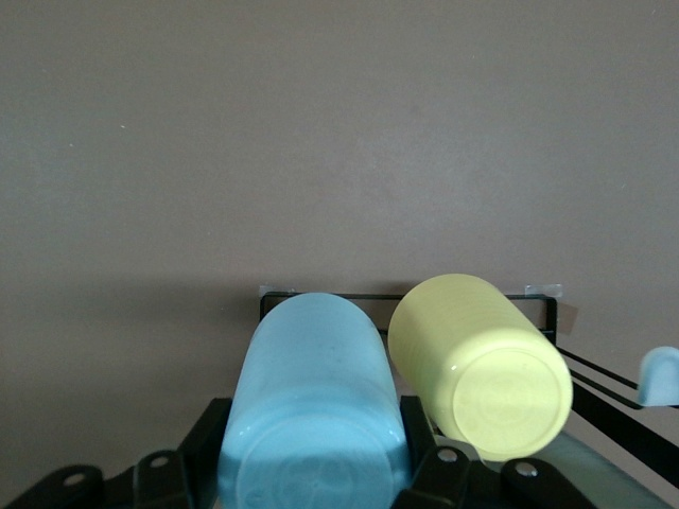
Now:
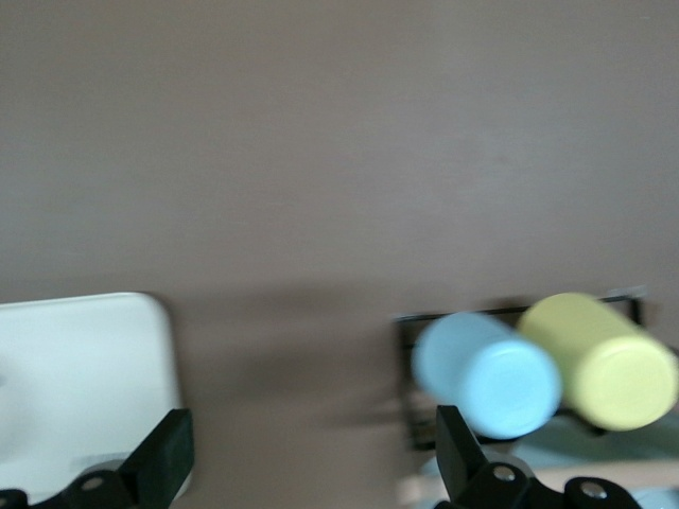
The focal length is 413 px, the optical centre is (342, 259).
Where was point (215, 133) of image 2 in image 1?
[48, 24]
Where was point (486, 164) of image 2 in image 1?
[392, 115]
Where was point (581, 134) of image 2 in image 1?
[509, 94]
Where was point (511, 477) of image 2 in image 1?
on the gripper
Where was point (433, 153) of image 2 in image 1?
[329, 91]
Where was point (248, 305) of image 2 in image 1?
[74, 258]
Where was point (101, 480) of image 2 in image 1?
on the gripper
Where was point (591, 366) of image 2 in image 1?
[455, 366]
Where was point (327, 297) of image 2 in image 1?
[177, 258]
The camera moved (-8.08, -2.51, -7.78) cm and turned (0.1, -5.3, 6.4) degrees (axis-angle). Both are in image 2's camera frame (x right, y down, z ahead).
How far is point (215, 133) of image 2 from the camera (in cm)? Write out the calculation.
In image 1: (48, 24)
Lens distortion: small
Corrected for the turn = (48, 24) rotated by (-0.1, 5.3, -6.4) degrees = (80, 69)
Disparity in x = 80 − 215 = -135 px
Pixels from centre = 80 − 342 = -262 px
Depth = (focal length × move right − pixels from centre × move ahead) / disparity = (413 × (-8.08) − (-262) × (-7.78)) / (-135) = (-3337.04 − 2038.36) / (-135) = -5375.4 / (-135) = 39.8 cm
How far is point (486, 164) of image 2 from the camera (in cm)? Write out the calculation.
In image 1: (392, 115)
Lens distortion: small
Corrected for the turn = (392, 115) rotated by (-0.1, 5.3, -6.4) degrees = (415, 107)
Disparity in x = 415 − 486 = -71 px
Pixels from centre = 415 − 342 = 73 px
Depth = (focal length × move right − pixels from centre × move ahead) / disparity = (413 × (-8.08) − 73 × (-7.78)) / (-71) = (-3337.04 − (-567.94)) / (-71) = -2769.1 / (-71) = 39.0 cm
